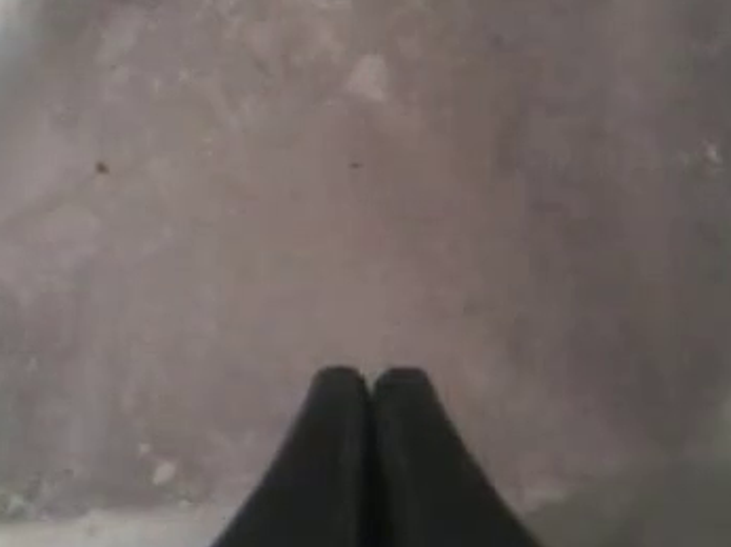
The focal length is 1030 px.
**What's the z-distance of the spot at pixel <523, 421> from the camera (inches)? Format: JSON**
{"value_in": 5.7}

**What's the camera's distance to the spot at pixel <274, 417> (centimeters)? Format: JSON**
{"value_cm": 14.4}

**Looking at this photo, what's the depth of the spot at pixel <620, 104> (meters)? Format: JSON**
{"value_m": 0.163}

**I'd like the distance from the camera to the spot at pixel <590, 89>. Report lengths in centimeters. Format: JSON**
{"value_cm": 16.3}

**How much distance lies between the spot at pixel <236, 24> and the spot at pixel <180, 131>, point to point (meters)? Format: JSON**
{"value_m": 0.020}

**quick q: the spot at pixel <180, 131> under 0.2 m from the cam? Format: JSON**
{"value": true}

